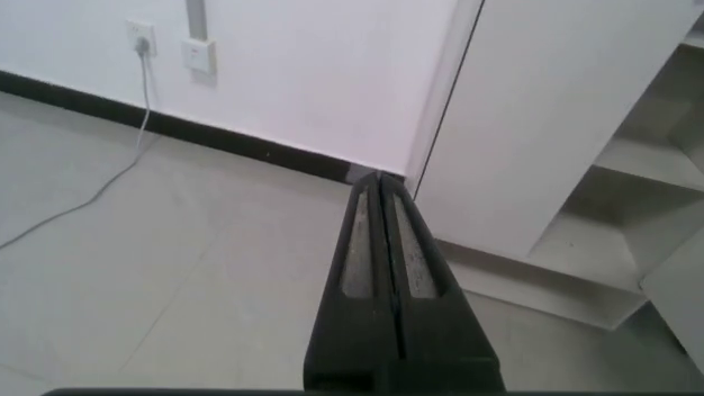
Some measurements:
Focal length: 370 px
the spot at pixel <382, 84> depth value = 737 millimetres
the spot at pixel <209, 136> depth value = 878 millimetres
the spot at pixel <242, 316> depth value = 602 millimetres
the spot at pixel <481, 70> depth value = 456 millimetres
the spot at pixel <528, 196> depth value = 558 millimetres
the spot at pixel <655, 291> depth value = 597 millimetres
